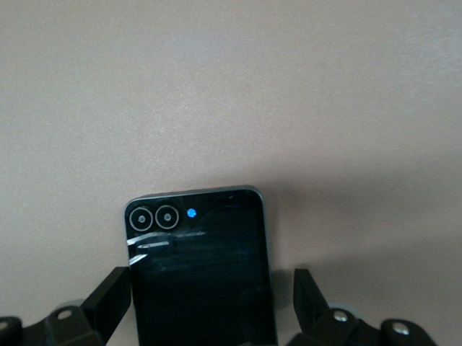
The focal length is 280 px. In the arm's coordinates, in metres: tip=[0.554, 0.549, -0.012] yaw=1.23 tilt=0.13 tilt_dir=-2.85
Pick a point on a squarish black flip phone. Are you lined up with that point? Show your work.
Squarish black flip phone: at (198, 267)
Spot straight below the gripper: (214, 275)
Error right in the picture ≈ -0.003 m
Error up in the picture ≈ 0.015 m
Picture right, in the arm's axes = (cos(yaw), sin(yaw)) = (cos(1.23), sin(1.23)) = (0.334, 0.942)
Picture up, in the arm's axes = (-sin(yaw), cos(yaw)) = (-0.942, 0.334)
Move = error right * picture right + error up * picture up = -0.003 * (0.334, 0.942) + 0.015 * (-0.942, 0.334) = (-0.015, 0.002) m
New position = tip + move = (0.554, 0.549) + (-0.015, 0.002) = (0.539, 0.551) m
Length of the move = sqrt((-0.015)^2 + 0.002^2) = 0.015 m
Lined up (within 0.02 m)? 0.015 < 0.02, so yes
